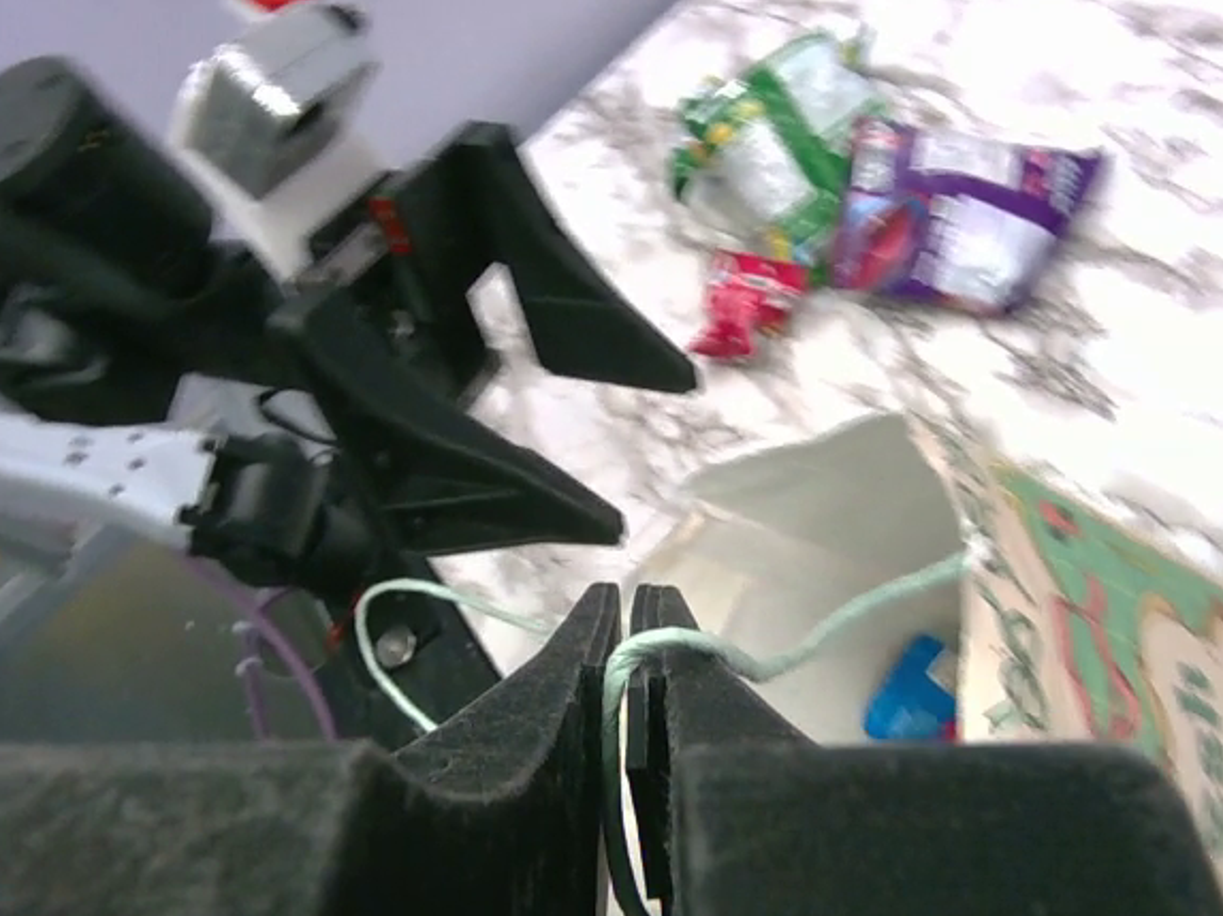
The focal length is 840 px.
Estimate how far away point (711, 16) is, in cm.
73.8
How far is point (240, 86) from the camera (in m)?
0.215
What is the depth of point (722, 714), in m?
0.087
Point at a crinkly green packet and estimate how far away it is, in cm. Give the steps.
Pixel: (760, 154)
Edges: (684, 100), (847, 163)
Apparent size = sqrt((847 - 684)^2 + (163 - 100)^2) = 175 px
Actual size ≈ 12.4 cm
Distance from the camera = focal length * actual size / apparent size = 840 * 12.4 / 175 = 59.5 cm
